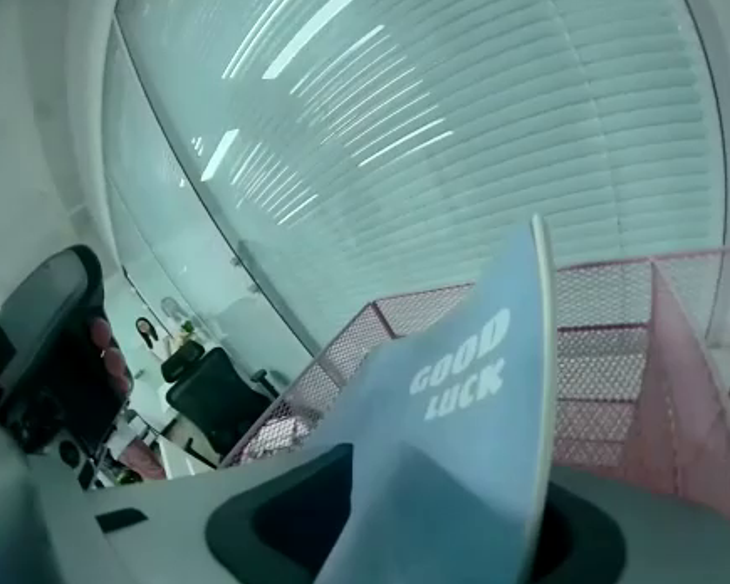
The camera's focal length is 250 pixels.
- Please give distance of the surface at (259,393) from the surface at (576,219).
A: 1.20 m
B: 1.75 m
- B: 1.75 m
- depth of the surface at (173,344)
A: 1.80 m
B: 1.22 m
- A: 1.80 m
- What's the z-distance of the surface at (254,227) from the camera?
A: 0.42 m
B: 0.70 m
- B: 0.70 m
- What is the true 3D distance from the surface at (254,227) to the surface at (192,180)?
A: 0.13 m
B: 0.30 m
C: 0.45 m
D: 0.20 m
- B: 0.30 m
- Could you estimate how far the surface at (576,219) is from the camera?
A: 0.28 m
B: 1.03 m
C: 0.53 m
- A: 0.28 m
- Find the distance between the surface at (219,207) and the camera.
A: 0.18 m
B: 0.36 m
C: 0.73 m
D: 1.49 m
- C: 0.73 m
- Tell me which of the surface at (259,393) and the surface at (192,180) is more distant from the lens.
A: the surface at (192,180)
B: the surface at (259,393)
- B: the surface at (259,393)
